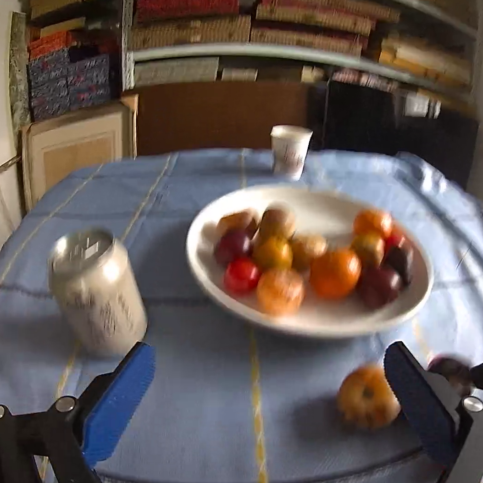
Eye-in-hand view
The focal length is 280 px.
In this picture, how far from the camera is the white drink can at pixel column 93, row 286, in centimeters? 15.5 cm or so.
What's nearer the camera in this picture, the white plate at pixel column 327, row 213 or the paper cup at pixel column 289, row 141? Going with the white plate.
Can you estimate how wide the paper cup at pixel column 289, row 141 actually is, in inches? 2.4 in, roughly.
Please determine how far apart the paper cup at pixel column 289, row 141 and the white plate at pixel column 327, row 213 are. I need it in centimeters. It comes to 16.8 cm.
